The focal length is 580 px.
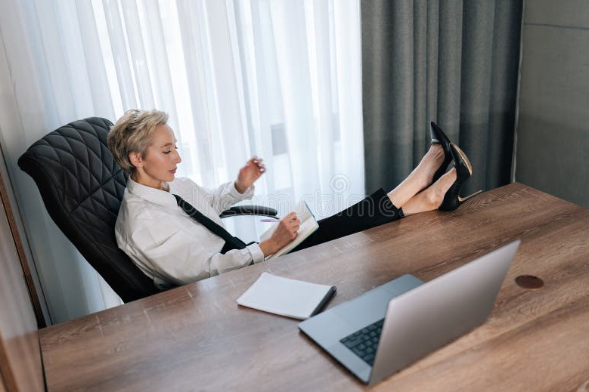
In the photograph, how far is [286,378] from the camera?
1210 mm

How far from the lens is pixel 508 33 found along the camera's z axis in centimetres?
307

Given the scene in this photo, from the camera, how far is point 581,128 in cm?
286

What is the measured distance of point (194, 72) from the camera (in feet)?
7.88

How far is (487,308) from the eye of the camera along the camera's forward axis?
1342mm

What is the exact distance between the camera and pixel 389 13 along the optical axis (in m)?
2.75

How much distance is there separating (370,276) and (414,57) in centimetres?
160

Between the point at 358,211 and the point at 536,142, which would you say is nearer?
the point at 358,211

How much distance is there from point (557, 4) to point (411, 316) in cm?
233

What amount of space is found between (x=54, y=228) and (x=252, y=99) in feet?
3.33

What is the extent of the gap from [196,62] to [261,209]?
2.28 ft

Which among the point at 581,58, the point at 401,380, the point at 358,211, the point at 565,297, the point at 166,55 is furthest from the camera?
the point at 581,58

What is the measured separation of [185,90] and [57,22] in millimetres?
566

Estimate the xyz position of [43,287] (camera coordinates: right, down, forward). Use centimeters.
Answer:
(-98, 36, 225)

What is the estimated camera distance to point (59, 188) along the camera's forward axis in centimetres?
167

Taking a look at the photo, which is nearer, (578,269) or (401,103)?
(578,269)

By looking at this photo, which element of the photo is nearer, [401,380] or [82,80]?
[401,380]

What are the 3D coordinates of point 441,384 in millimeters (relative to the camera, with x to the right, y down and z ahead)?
(298, 385, 1173)

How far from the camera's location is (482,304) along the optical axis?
4.29 feet

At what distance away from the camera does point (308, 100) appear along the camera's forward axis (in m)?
2.71

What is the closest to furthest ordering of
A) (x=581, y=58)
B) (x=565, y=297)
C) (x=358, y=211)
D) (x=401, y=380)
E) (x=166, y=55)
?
(x=401, y=380) < (x=565, y=297) < (x=358, y=211) < (x=166, y=55) < (x=581, y=58)

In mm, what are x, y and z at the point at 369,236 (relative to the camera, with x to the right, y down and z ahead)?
(234, 126, 1806)

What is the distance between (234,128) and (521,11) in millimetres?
1707
